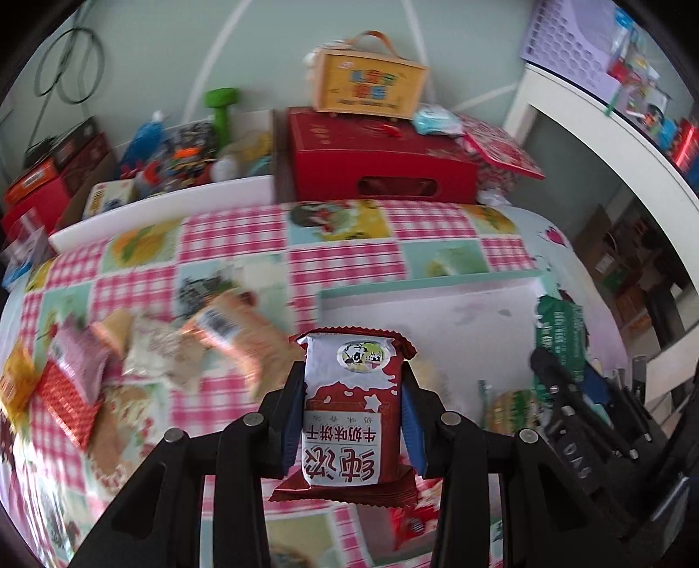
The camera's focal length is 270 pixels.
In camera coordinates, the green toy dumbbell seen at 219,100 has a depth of 14 inches.
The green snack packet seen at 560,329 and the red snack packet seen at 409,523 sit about 6 inches from each other.
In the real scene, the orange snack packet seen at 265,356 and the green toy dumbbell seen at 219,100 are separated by 19 inches, point to point.
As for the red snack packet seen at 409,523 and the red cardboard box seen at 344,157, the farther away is the red cardboard box.
